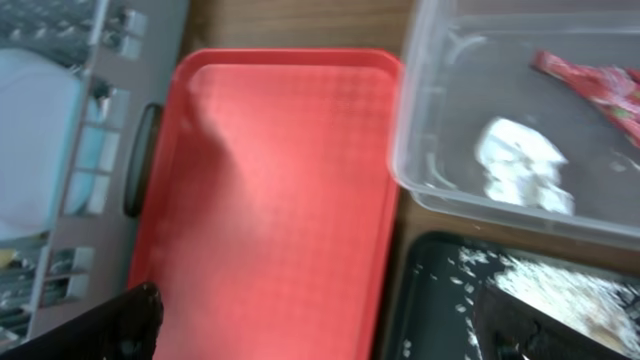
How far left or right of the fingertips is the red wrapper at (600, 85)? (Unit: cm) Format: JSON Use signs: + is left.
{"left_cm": -22.6}
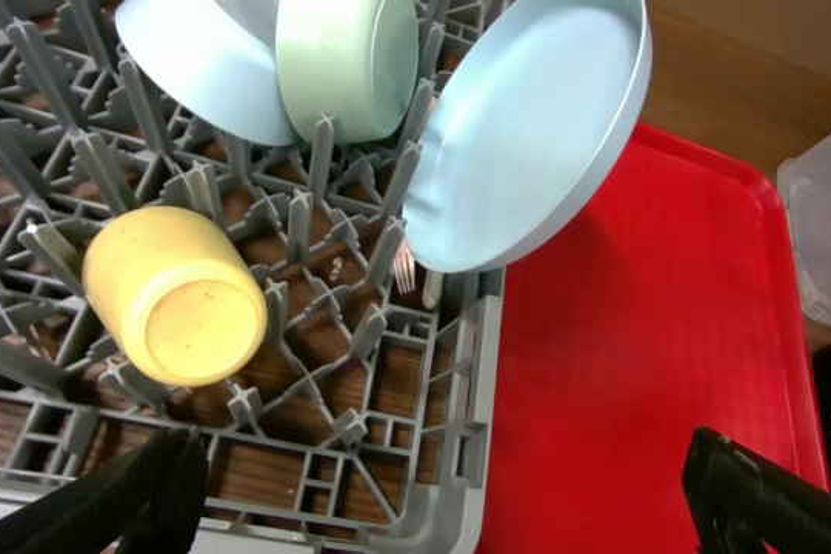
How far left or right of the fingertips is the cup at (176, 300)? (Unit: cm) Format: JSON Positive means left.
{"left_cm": 10.6}
